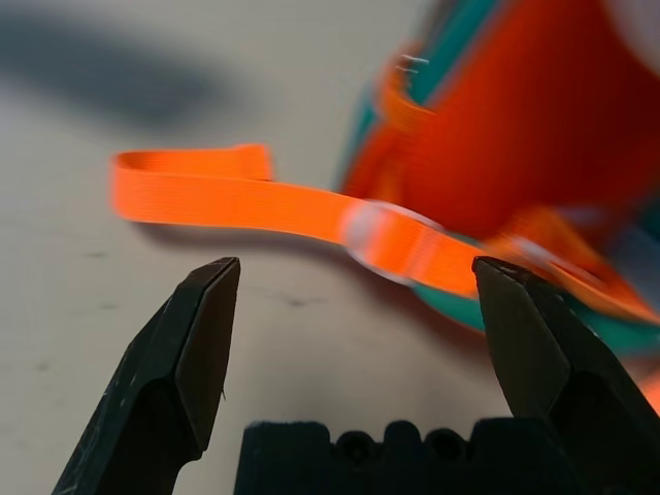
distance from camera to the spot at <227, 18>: 12.9 in.
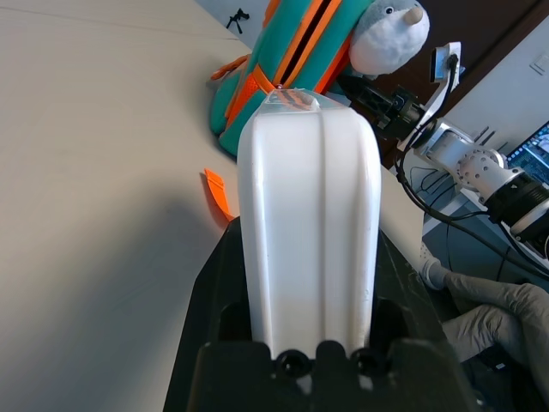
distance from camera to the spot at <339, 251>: 2.8 in.
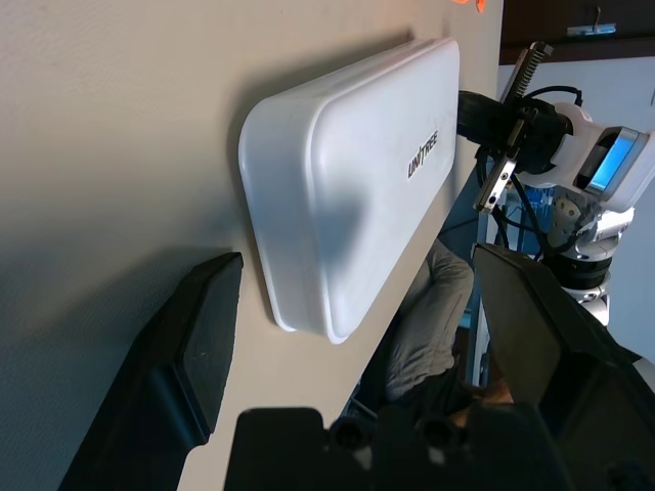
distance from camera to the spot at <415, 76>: 6.9 in.
